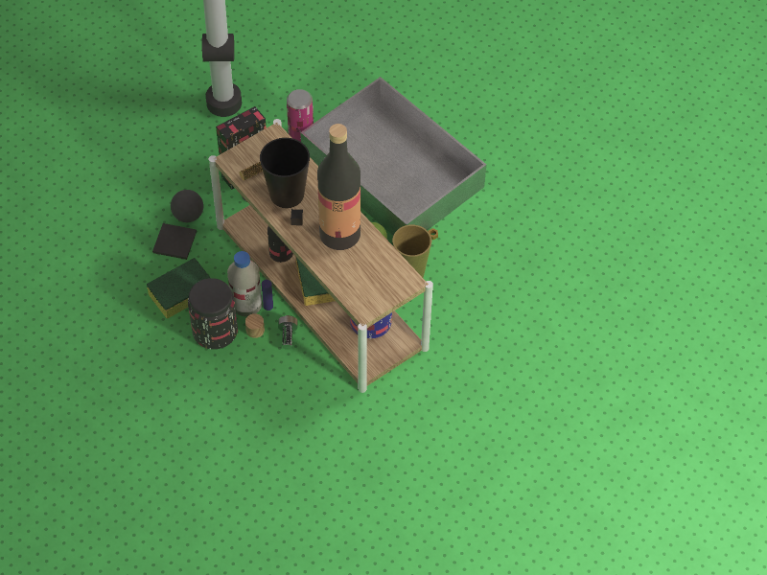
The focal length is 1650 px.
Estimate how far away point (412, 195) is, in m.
3.38
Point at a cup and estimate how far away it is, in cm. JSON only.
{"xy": [413, 245], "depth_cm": 324.3}
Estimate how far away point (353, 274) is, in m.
3.00
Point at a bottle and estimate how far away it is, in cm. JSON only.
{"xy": [244, 285], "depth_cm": 312.3}
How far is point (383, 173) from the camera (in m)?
3.41
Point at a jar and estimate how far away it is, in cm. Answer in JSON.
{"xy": [212, 313], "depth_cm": 306.7}
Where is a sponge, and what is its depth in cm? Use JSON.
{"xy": [175, 287], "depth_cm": 320.7}
